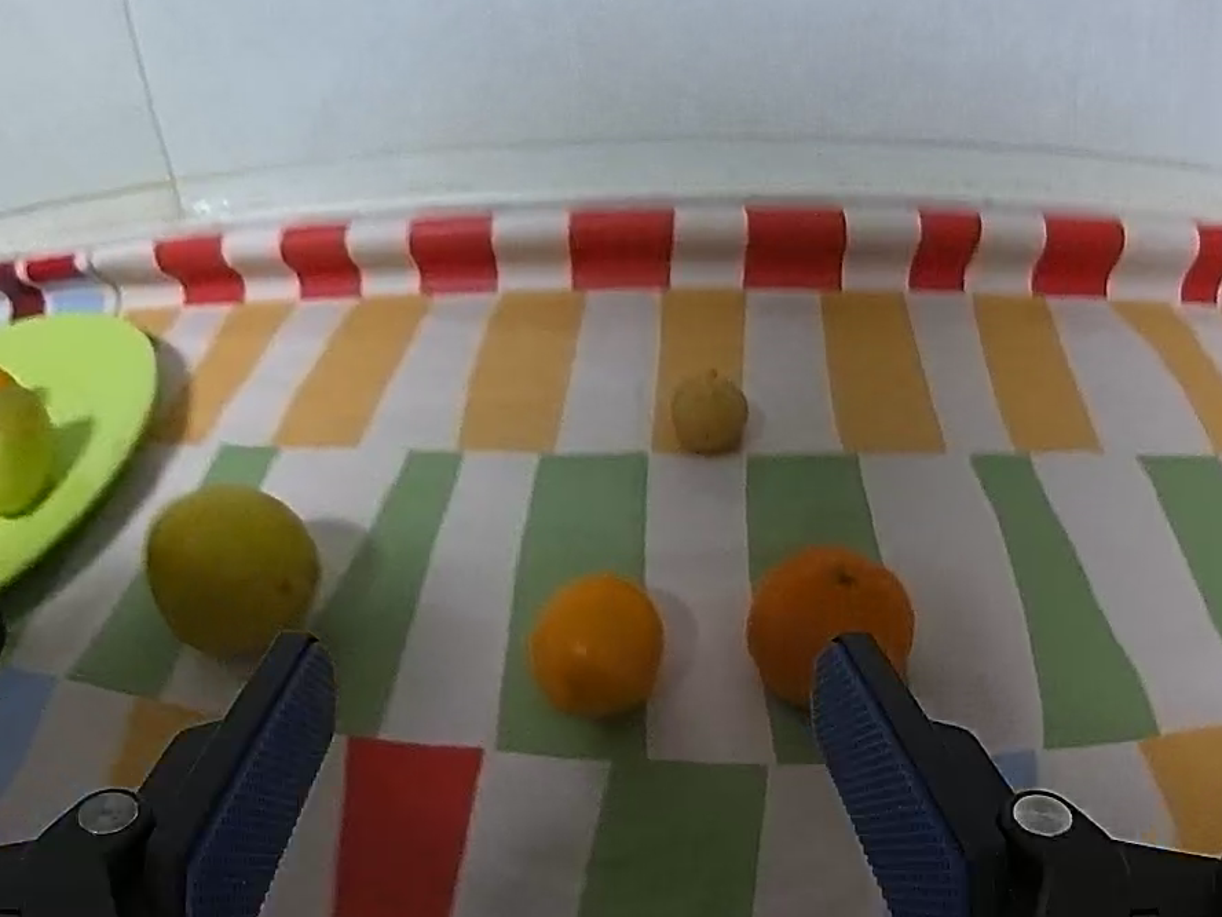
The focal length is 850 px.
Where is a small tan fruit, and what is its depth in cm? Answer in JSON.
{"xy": [710, 412], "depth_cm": 27.8}
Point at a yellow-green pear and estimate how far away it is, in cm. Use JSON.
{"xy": [233, 567], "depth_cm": 21.0}
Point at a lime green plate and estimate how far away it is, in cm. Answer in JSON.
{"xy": [95, 375], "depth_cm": 34.5}
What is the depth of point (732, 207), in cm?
34.9
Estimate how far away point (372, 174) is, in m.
0.384
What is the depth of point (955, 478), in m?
0.266
